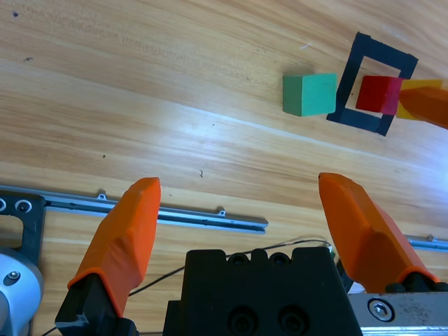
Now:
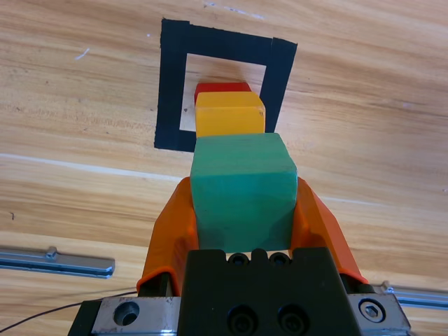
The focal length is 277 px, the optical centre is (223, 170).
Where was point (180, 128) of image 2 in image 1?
[345, 106]
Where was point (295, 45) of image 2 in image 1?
[417, 59]
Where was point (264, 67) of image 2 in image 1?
[399, 71]
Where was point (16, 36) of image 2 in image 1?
[269, 26]
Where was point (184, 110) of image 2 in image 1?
[351, 94]
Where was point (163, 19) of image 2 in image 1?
[358, 32]
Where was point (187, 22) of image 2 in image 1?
[370, 36]
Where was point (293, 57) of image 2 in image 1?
[415, 66]
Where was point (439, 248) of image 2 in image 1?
out of view
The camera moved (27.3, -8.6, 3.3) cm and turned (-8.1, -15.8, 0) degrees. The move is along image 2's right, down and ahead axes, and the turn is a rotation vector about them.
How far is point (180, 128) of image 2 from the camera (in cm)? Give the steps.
In image 1: (345, 106)
Lens distortion: small
Corrected for the turn = (345, 106) rotated by (8.1, 15.8, 0) degrees = (462, 46)
Parallax in x = 462 - 180 = 282 px
Pixels from centre = 462 - 223 = 239 px
Depth = (focal length * move right - pixels from centre * move ahead) / parallax = (277 * 27.3 - 239 * 3.3) / 282 = (7562.1 - 788.7) / 282 = 6773.4 / 282 = 24.0 cm
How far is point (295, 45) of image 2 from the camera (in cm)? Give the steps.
In image 1: (417, 59)
Lens distortion: small
Corrected for the turn = (417, 59) rotated by (8.1, 15.8, 0) degrees = (591, -35)
Parallax in x = 591 - 295 = 296 px
Pixels from centre = 591 - 223 = 368 px
Depth = (focal length * move right - pixels from centre * move ahead) / parallax = (277 * 27.3 - 368 * 3.3) / 296 = (7562.1 - 1214.4) / 296 = 6347.7 / 296 = 21.4 cm
